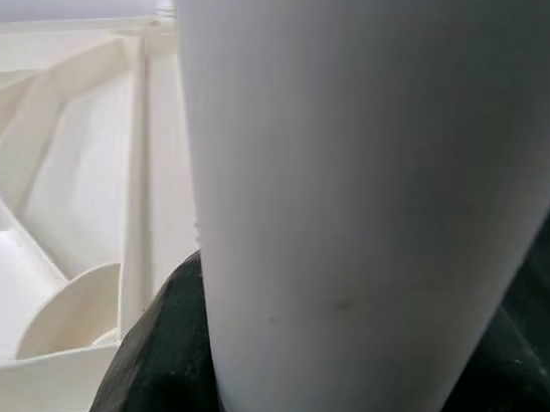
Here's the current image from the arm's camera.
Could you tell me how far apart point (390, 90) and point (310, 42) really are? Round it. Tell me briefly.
Between point (390, 90) and point (310, 42), the distance is 0.01 metres.
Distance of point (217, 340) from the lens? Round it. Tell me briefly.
Seen from the camera, point (217, 340) lies at a depth of 0.06 metres.
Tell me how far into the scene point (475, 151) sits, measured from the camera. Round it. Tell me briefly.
Relative to the camera, point (475, 151) sits at a depth of 0.05 metres.
